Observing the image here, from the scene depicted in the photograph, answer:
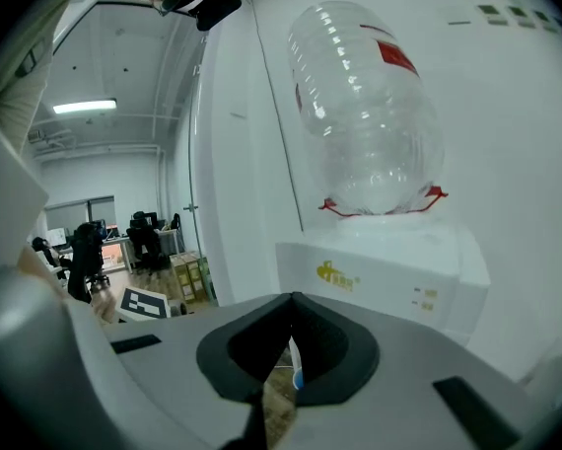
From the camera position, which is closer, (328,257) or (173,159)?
(328,257)

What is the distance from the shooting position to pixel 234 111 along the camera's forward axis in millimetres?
653

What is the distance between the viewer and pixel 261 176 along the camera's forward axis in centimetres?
69.2

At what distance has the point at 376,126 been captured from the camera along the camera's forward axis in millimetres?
162

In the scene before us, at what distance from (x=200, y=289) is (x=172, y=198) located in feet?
9.648

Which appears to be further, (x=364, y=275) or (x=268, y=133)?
(x=268, y=133)

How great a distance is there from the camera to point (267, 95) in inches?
22.68

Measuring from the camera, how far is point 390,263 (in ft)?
0.348

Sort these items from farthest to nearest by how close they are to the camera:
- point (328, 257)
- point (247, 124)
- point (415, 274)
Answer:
point (247, 124), point (328, 257), point (415, 274)

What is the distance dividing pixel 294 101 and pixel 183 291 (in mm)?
1916

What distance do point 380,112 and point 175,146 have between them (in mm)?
4099

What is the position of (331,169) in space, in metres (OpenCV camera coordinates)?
(0.088, -0.098, 0.241)

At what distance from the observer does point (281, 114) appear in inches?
21.44

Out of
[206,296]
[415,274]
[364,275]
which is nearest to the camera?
[415,274]

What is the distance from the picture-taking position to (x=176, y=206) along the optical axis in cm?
320.5

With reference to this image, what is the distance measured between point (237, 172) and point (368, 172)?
24.44 inches

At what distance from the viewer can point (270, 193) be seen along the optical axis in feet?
2.184

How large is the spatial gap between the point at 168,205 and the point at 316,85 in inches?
168.50

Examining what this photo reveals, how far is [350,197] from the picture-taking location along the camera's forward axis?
0.758 feet

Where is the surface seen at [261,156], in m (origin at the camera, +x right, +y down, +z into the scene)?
(-0.095, -0.326, 0.670)

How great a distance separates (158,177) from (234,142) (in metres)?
3.836

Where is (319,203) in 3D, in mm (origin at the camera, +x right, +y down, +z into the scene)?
(132, -72, 492)

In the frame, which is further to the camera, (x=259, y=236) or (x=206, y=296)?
(x=206, y=296)
